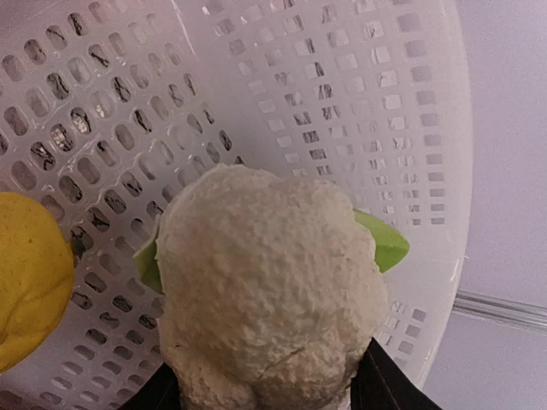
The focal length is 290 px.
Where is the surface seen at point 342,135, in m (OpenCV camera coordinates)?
(0.034, -0.031, 0.129)

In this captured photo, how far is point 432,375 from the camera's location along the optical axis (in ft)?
1.30

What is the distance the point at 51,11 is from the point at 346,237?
125 millimetres

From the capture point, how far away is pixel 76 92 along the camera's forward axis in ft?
0.28

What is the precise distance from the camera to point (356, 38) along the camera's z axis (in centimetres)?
9.4

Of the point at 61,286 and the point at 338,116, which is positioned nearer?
the point at 61,286

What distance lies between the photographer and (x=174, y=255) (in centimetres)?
7.5

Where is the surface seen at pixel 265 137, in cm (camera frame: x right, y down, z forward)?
(-0.1, -3.3, 14.7)

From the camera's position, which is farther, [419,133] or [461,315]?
[461,315]

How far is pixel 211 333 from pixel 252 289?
1.6 centimetres

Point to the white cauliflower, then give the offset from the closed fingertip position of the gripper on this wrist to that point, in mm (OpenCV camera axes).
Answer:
(265, 290), offset (-1, -32, -28)

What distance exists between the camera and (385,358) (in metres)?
0.07

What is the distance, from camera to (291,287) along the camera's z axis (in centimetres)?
6.7

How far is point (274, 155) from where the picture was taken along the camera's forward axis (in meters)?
0.15

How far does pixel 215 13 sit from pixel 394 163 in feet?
0.34

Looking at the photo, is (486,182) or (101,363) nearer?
(101,363)

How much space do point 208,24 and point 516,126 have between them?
39.6 centimetres

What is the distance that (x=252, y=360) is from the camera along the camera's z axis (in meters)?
0.07
